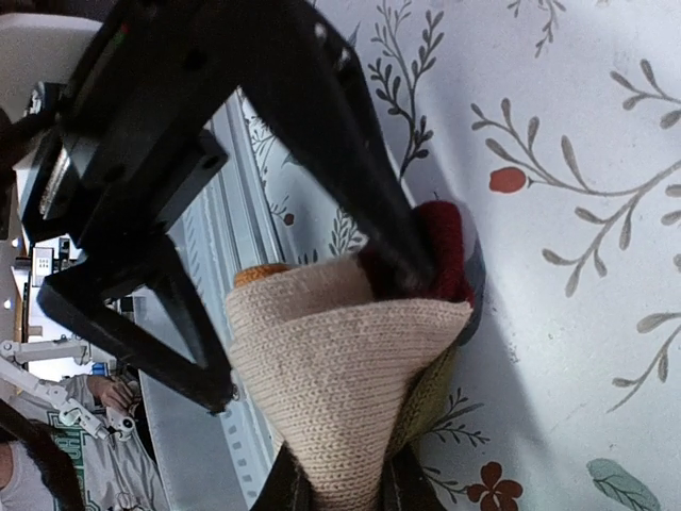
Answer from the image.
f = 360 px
Which of the surface at (57,302) or the surface at (571,55) is the shorter distance from the camera?
Answer: The surface at (571,55)
How much distance separates the camera from the surface at (609,332)? Roughly is fine.
Answer: 6 cm
What depth does the camera see the surface at (642,294) at? Roughly is fine.
Answer: 6 cm
Estimate the camera's range to the surface at (299,85). Roughly is fine.
Answer: 6 cm
what's the real distance the surface at (642,294) to the surface at (421,351)
Roughly is fine.
Answer: 5 cm
Checking: how far is the surface at (421,351) from my camera right now? Roughly is fine.
Answer: 8 cm
Determine whether the surface at (272,385) is positioned at a distance of less than 10 cm from the camera.
Answer: Yes
